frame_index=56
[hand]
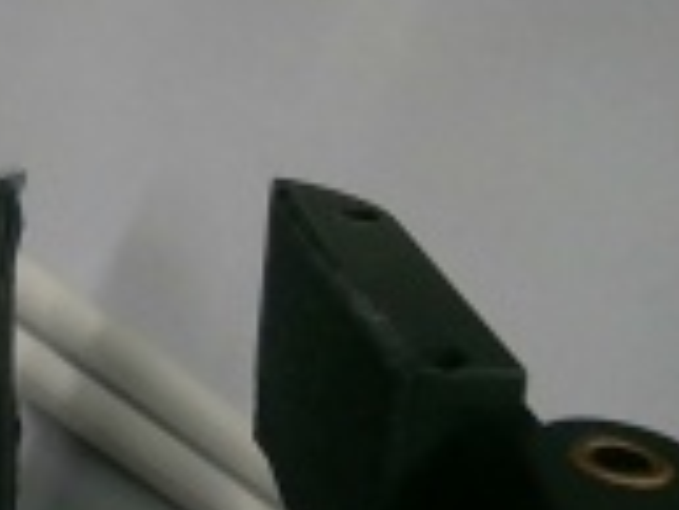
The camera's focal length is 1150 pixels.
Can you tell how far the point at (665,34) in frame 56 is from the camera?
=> 19.1 centimetres
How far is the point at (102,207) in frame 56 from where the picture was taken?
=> 13.8 centimetres
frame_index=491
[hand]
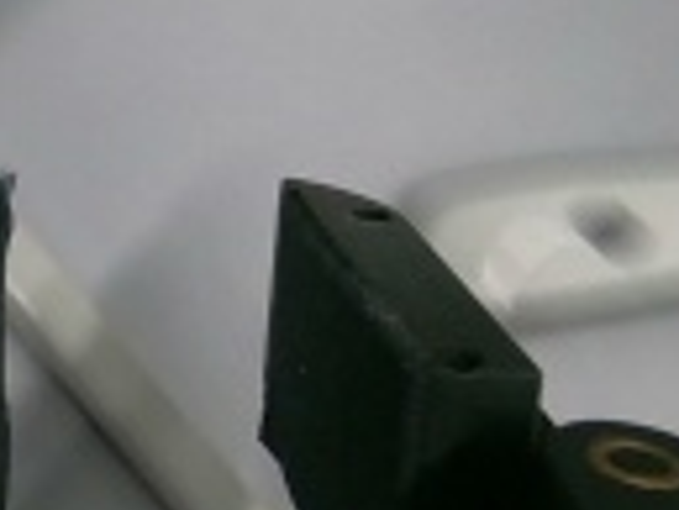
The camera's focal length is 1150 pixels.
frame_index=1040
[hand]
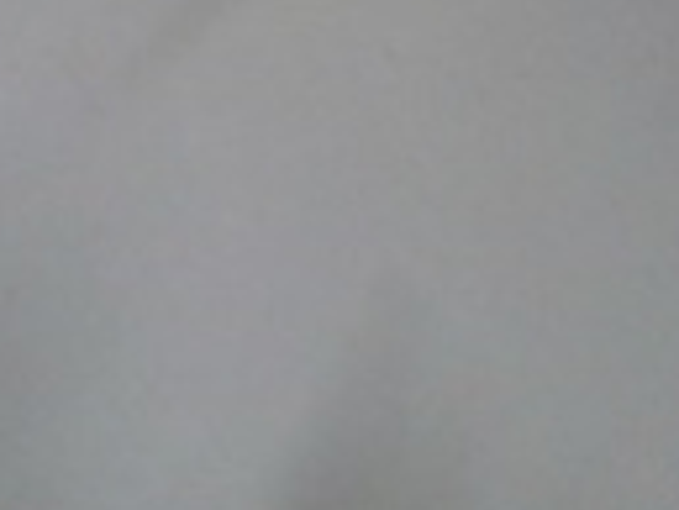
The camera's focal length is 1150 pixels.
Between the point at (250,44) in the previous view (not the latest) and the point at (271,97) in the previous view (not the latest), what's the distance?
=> 0.8 centimetres
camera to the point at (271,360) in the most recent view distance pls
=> 17.0 centimetres
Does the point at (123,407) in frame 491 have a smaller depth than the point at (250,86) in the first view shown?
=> Yes
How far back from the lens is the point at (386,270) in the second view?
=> 8.5 centimetres
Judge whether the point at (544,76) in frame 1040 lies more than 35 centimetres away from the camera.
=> No
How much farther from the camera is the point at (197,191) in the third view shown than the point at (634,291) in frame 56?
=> 2.5 centimetres
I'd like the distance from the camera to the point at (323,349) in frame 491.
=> 8.7 centimetres
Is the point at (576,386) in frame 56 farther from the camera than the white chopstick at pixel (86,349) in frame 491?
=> Yes
